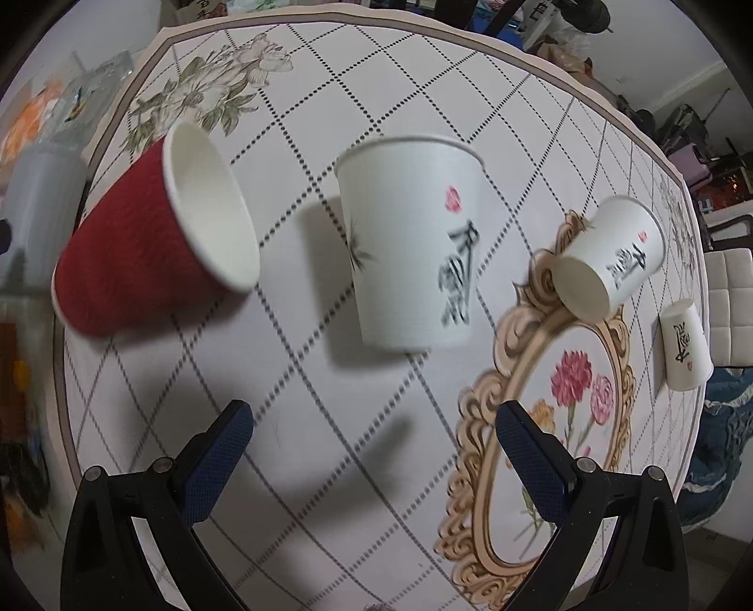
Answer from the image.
Prompt: Which piece, right or left, would the red cup at pixel (168, 240) land in if the picture were sliced top to bottom at a point between the red cup at pixel (168, 240) and the white cup at pixel (409, 191)?
Response: left

Prompt: Hit the red cup at pixel (168, 240) from its right side, as seen in the image: would it move toward the picture's middle?
Response: no

